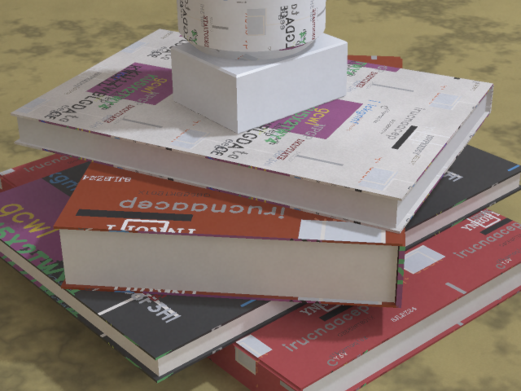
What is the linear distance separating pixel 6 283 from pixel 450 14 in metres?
0.44

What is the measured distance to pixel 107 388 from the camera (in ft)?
1.23

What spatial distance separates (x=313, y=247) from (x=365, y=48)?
0.35 m

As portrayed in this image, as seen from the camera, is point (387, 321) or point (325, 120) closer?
point (387, 321)

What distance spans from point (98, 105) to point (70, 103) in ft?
0.04

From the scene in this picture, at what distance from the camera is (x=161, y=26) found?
73.7 cm

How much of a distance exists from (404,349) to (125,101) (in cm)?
16.0

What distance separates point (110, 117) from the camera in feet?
1.39

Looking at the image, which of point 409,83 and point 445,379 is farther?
point 409,83

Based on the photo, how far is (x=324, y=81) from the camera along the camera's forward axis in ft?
1.40

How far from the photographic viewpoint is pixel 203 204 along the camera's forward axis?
386 mm

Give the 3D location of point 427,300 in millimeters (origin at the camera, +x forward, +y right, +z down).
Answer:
(395, 65, 41)

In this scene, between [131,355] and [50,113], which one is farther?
[50,113]

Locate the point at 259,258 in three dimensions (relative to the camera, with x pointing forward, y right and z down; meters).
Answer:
(0.371, 0.000, 0.023)

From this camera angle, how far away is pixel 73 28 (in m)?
0.73

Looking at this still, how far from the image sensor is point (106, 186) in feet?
1.31

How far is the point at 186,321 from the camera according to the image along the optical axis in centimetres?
36.6

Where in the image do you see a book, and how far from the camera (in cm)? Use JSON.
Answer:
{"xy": [278, 162], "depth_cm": 38.4}
